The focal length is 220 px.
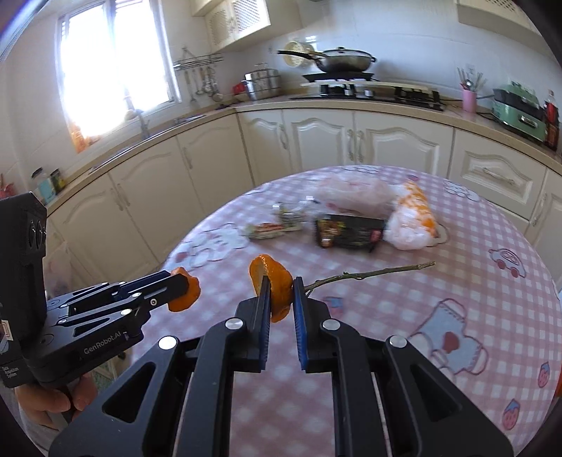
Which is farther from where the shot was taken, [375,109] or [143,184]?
[143,184]

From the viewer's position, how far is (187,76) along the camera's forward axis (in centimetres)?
135.1

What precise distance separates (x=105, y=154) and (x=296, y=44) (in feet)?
5.301

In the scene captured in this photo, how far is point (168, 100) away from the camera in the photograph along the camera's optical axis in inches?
56.69

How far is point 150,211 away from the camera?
3.543 feet

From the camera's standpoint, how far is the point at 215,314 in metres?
0.199

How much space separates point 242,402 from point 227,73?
2143mm

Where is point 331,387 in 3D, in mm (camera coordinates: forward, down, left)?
(129, 120, -39)

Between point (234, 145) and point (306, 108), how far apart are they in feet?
2.013

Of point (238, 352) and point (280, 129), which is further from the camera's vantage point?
point (280, 129)

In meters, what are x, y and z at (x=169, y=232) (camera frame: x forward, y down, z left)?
(1.215, 0.026, 0.683)

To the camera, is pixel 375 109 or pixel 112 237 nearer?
pixel 375 109

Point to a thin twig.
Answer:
(372, 274)

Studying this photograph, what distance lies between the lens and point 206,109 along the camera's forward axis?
1585mm

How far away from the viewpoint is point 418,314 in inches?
6.20

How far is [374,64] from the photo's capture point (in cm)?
93.5

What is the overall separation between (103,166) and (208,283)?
1052mm

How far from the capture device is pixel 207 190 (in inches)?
51.72
